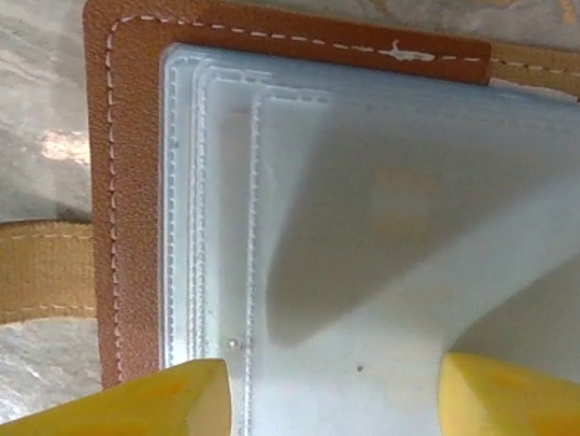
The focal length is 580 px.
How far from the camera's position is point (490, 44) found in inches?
3.02

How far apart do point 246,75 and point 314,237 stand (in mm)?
27

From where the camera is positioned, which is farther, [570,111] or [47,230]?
[47,230]

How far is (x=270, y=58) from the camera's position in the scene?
0.081m

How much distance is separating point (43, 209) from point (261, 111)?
47 mm

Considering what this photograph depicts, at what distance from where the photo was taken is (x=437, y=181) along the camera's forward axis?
0.083 meters

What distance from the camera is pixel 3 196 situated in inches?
4.11

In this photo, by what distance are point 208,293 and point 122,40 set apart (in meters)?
0.042

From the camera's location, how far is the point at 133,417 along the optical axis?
0.076m

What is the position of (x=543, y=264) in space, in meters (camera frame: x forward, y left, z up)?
(0.086, -0.039, -0.007)

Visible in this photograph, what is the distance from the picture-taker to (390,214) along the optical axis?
0.086m

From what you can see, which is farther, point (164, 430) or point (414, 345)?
point (414, 345)

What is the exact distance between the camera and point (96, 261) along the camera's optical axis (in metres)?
0.104

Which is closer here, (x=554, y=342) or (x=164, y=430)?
(x=164, y=430)

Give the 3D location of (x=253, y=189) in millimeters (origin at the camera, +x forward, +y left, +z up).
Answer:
(88, 5, 4)

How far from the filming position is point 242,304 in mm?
97

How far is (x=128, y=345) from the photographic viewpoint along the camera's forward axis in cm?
11.0

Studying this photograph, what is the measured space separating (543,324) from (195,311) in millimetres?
57

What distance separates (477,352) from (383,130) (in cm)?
4.1

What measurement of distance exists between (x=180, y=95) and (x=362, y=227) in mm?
34

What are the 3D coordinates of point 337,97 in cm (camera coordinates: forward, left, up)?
(8.0, -0.7, 1.7)
